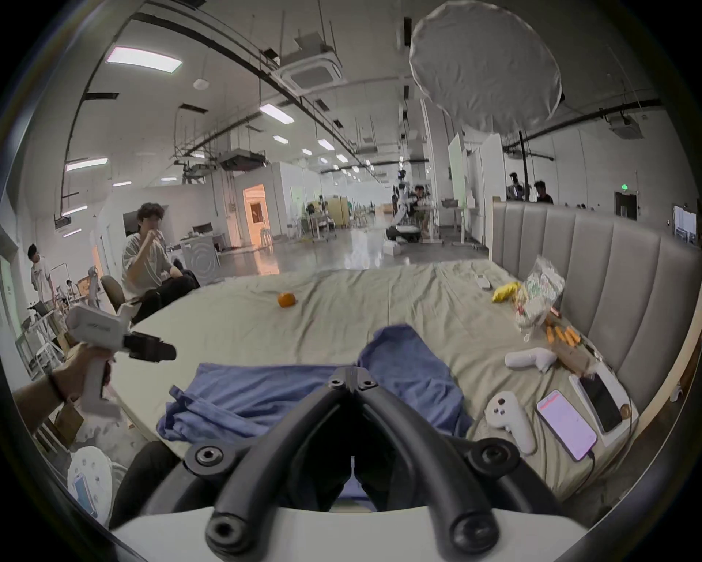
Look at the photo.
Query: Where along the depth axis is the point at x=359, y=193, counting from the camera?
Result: I'd say 6.772 m.
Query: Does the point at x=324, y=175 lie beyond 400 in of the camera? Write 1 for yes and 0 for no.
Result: 0
